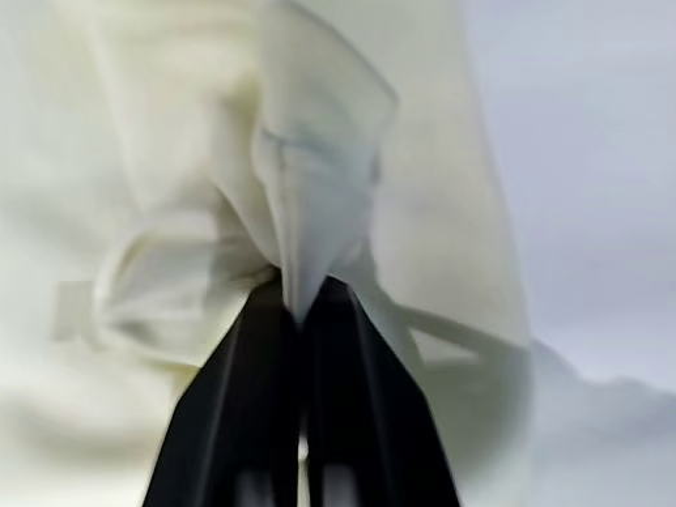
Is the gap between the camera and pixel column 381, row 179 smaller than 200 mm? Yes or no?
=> yes
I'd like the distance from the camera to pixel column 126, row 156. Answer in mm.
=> The camera is separated from pixel column 126, row 156 by 101 mm.
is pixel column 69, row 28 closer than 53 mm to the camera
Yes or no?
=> no
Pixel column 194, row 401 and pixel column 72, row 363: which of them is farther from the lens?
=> Seen from the camera, of pixel column 194, row 401 and pixel column 72, row 363 the further one is pixel column 72, row 363.
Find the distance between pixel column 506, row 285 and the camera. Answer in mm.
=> The distance between the camera and pixel column 506, row 285 comes out to 104 mm.
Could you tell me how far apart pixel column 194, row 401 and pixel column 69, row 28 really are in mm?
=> Taking depth into account, pixel column 194, row 401 and pixel column 69, row 28 are 111 mm apart.
